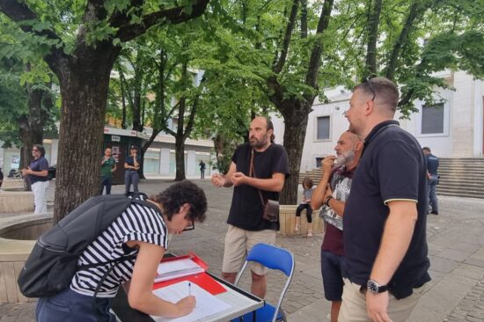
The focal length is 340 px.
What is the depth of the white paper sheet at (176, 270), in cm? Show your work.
Opposite edges: (154, 280), (204, 268)
True size ≈ 35.6 cm
Size in pixels = √((204 - 154)² + (280 - 268)²) = 51 px
Depth = focal length · true size / size in pixels = 340 · 35.6 / 51 = 237.3 cm
